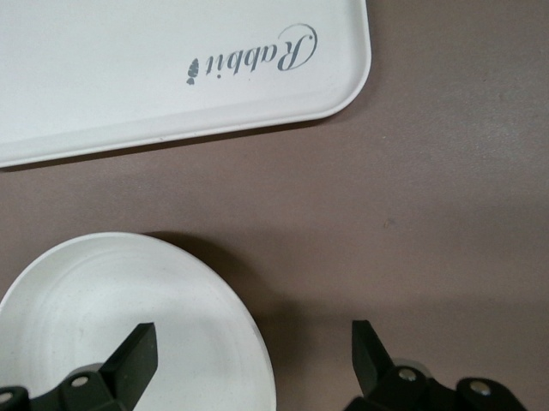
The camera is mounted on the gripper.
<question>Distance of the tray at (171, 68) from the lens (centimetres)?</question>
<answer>Close to 21.9 cm.</answer>
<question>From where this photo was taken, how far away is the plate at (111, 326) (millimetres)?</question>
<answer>It's roughly 229 mm from the lens.</answer>
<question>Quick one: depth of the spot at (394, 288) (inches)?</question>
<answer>It's roughly 7.9 in from the lens.</answer>
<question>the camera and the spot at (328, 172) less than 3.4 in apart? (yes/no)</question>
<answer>no</answer>
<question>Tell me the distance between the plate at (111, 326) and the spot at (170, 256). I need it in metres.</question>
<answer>Looks like 0.076 m.</answer>
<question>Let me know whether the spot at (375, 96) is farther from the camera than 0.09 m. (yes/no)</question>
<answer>yes</answer>
